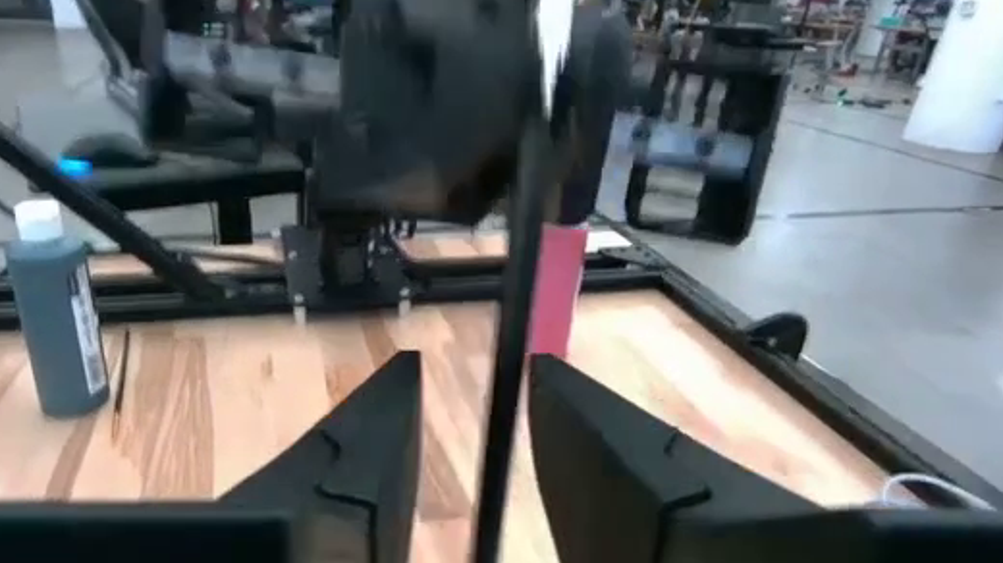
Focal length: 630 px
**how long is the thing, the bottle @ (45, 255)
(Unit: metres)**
0.167

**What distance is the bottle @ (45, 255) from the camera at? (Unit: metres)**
0.425

